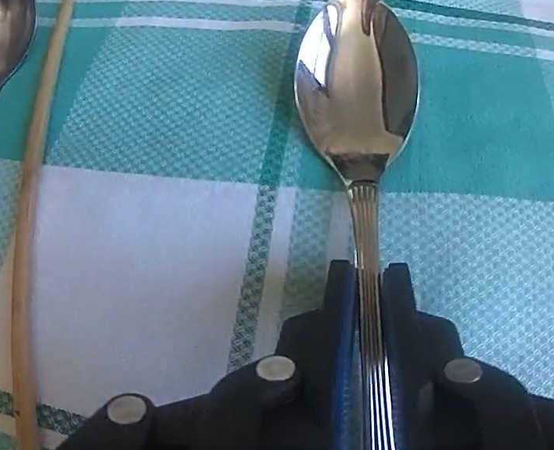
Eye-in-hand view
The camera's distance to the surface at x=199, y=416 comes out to 7.7 cm.
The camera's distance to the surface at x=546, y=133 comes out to 14.9 cm.
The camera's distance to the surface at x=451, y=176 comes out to 14.3 cm.
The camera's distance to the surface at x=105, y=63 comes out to 17.3 cm.
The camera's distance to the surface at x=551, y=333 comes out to 11.7 cm.
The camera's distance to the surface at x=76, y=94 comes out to 16.7 cm.
